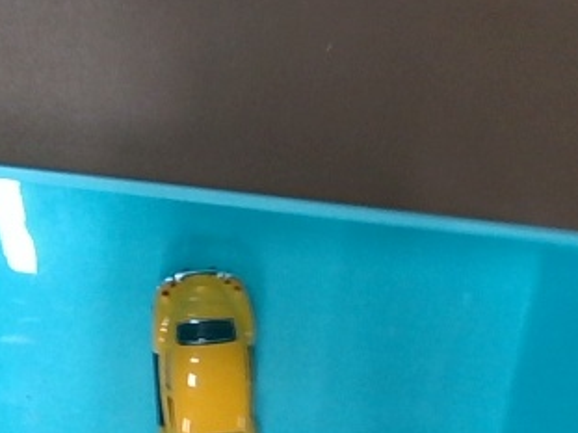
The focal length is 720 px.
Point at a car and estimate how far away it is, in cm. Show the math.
Pixel: (207, 381)
Endpoints: (156, 382), (253, 377)
Span in pixels = sqrt((253 - 156)**2 + (382 - 377)**2) = 97 px
Physical span ~ 4.3 cm
Depth = focal length * physical span / span in pixels = 720 * 4.3 / 97 = 31.9 cm
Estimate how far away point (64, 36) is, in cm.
29.6
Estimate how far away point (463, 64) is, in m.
0.340
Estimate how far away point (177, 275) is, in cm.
32.5
